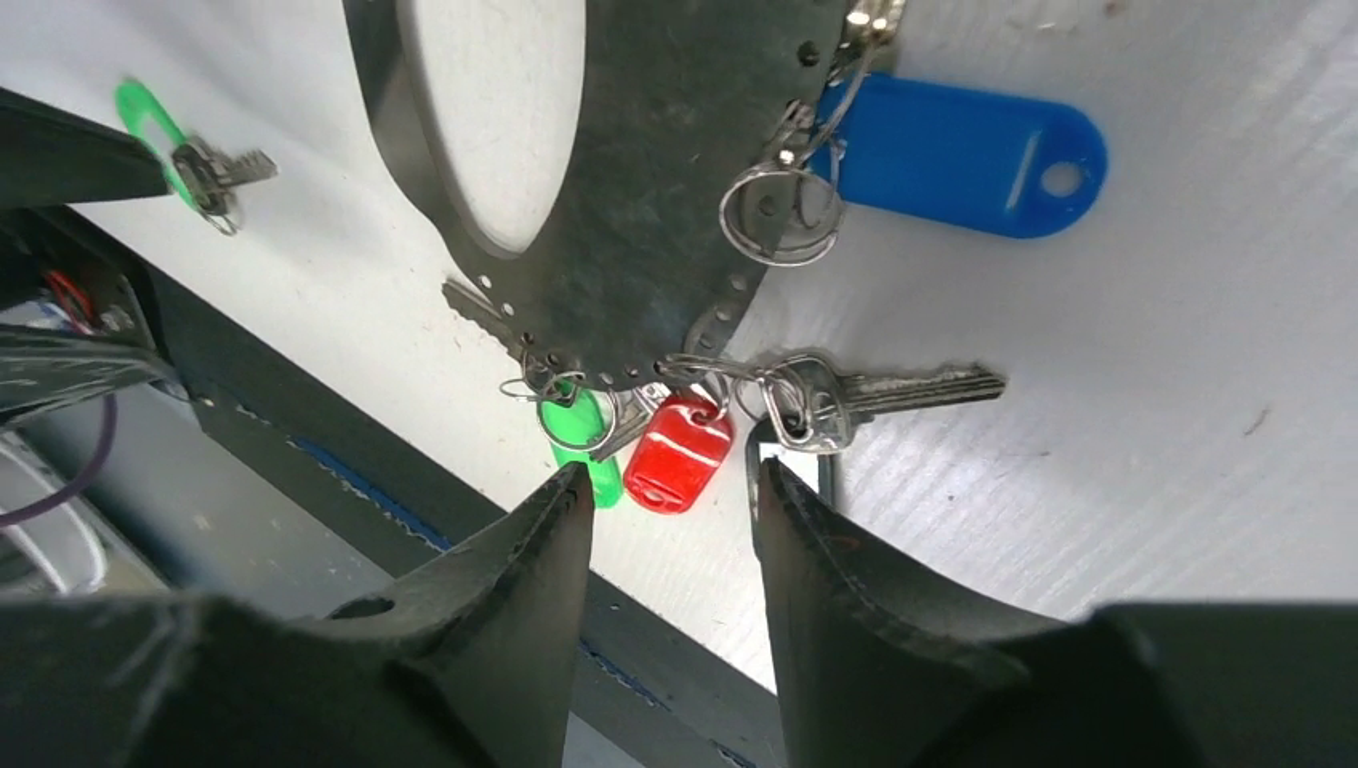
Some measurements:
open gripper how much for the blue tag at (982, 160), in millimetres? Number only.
21
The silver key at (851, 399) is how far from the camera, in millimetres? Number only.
155
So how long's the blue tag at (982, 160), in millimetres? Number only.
41
